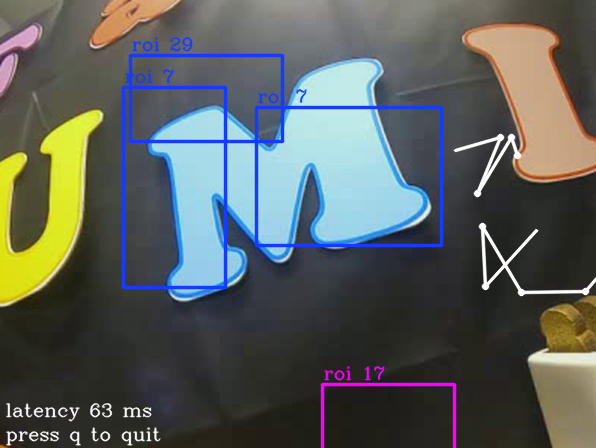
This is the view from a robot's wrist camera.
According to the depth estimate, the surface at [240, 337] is 579mm from the camera.
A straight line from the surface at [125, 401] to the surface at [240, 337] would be 194mm long.
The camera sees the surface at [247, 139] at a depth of 681mm.
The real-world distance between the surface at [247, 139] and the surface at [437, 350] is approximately 413mm.
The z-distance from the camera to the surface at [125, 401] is 583mm.
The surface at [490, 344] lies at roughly 521mm from the camera.
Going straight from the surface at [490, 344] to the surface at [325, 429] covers 230mm.
